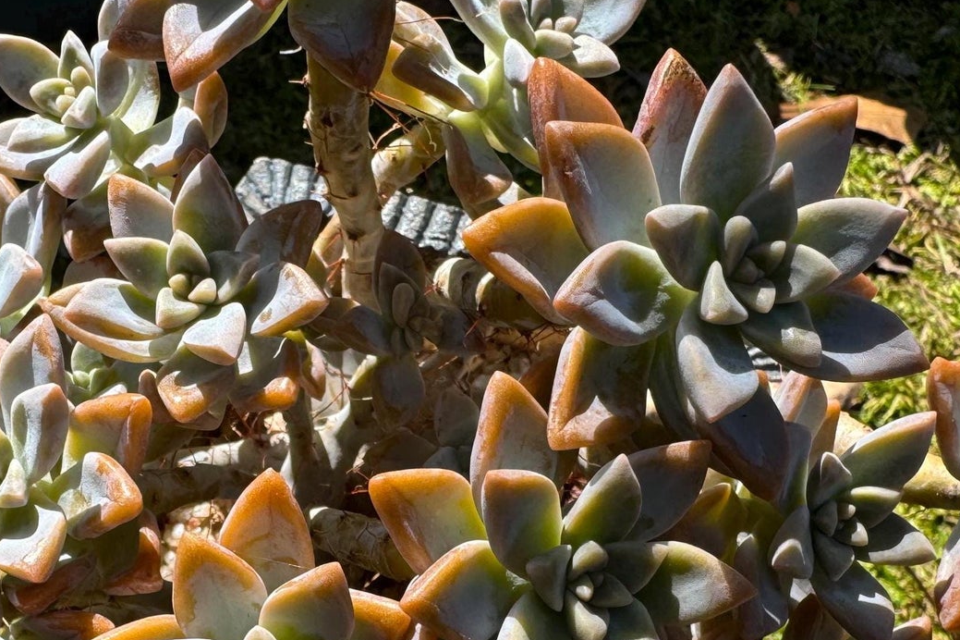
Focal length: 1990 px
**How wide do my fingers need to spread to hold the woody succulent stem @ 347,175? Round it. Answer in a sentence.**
For the woody succulent stem @ 347,175, the width is 0.01 m.

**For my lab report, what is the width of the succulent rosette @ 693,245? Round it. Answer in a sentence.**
The true width of the succulent rosette @ 693,245 is 0.09 m.

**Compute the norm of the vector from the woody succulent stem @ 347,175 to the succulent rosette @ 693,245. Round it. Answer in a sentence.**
The woody succulent stem @ 347,175 and the succulent rosette @ 693,245 are 0.11 m apart.

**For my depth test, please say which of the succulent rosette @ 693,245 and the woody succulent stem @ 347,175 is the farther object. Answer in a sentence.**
Seen from the camera, of the succulent rosette @ 693,245 and the woody succulent stem @ 347,175 the further one is the woody succulent stem.

